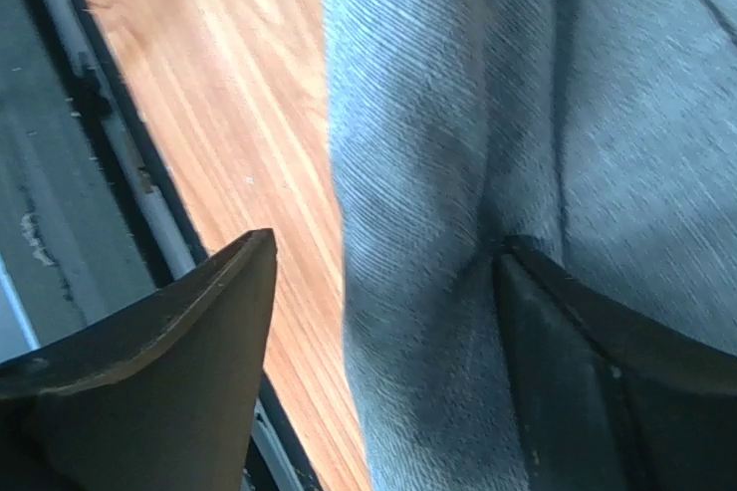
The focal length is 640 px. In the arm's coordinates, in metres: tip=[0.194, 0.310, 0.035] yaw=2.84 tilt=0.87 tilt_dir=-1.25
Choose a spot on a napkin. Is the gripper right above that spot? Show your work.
Napkin: pixel (688, 115)
Where the gripper would land: (386, 245)
Error right in the picture ≈ 0.058 m
Error up in the picture ≈ 0.033 m
Picture right, in the arm's axes = (cos(yaw), sin(yaw)) = (cos(2.84), sin(2.84)) = (-0.955, 0.297)
Picture up, in the arm's axes = (-sin(yaw), cos(yaw)) = (-0.297, -0.955)
Move = error right × picture right + error up × picture up = 0.058 × (-0.955, 0.297) + 0.033 × (-0.297, -0.955) = (-0.065, -0.014) m
Goal = tip + move = (0.194, 0.310) + (-0.065, -0.014) = (0.129, 0.296) m
Distance to move = √((-0.065)² + (-0.014)²) = 0.066 m
Lined up (within 0.02 m)? 0.066 ≥ 0.02, so no
